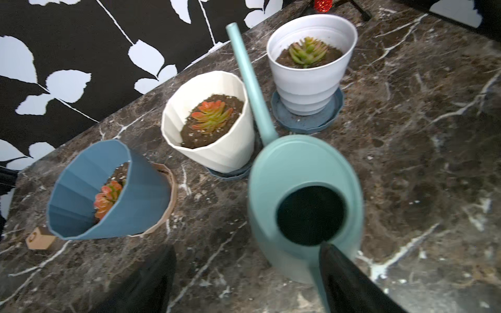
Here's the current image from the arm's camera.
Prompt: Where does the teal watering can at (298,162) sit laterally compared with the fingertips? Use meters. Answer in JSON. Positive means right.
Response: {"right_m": 0.041}

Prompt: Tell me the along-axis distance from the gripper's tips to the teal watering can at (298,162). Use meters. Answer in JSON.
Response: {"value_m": 0.058}

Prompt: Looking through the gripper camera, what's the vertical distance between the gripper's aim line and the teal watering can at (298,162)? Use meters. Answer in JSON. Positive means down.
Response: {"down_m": -0.019}

